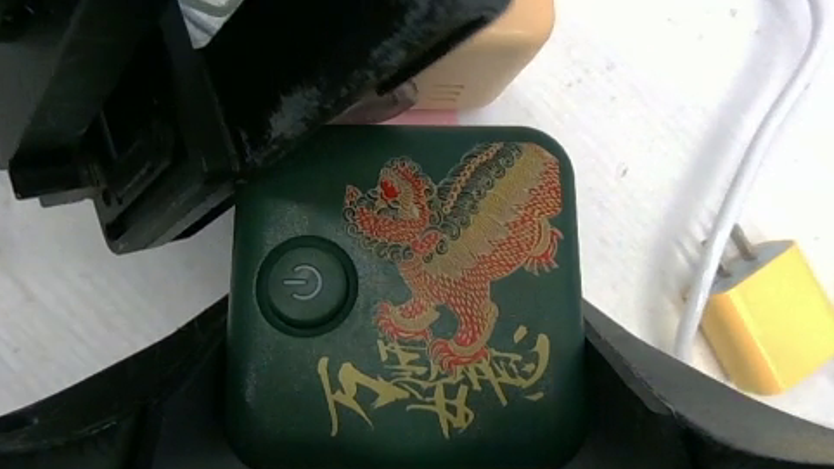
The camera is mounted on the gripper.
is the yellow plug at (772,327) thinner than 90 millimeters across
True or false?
True
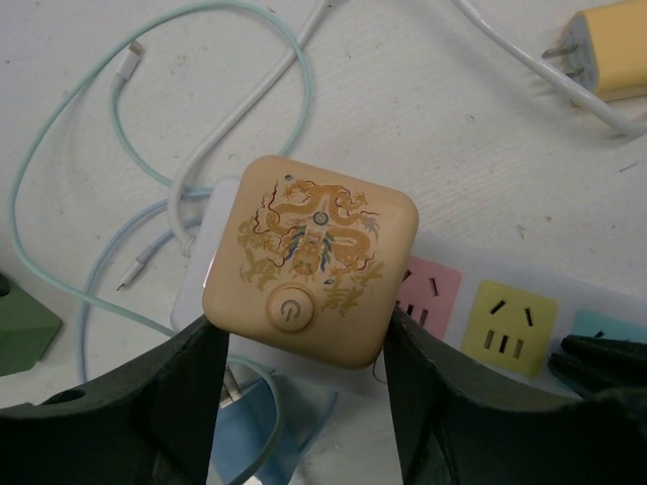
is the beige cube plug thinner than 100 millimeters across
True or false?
True
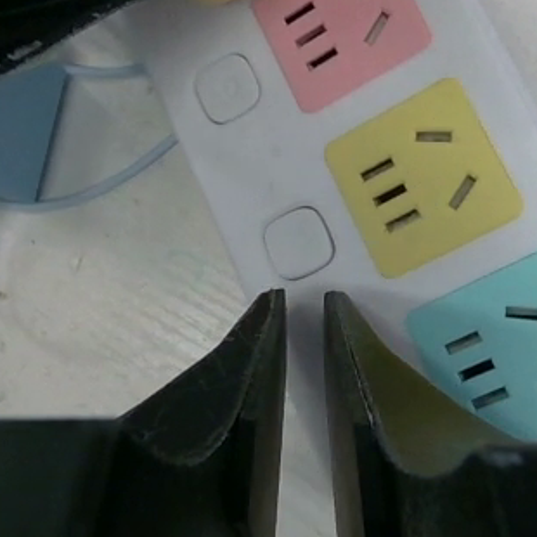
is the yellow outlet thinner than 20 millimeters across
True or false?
False
